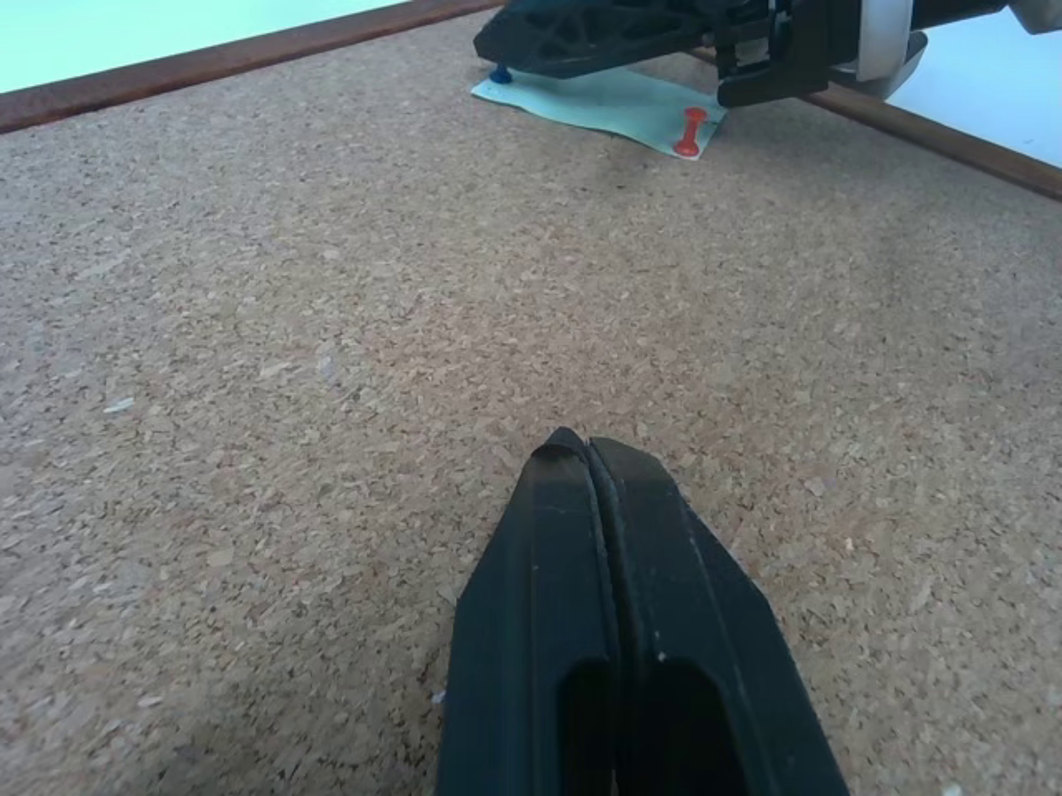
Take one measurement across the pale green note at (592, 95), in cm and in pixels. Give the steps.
Actual span: about 7.3 cm
Edges: (506, 69), (714, 132)
Span in pixels = sqrt((714 - 506)^2 + (132 - 69)^2) = 217 px
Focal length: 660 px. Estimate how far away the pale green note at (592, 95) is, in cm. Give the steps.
Distance from the camera = focal length * actual span / span in pixels = 660 * 7.3 / 217 = 22.2 cm
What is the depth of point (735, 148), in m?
0.198
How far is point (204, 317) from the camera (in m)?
0.127
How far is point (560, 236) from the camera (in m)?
0.157
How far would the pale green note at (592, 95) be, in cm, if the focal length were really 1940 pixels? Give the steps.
Distance from the camera = focal length * actual span / span in pixels = 1940 * 7.3 / 217 = 65.3 cm
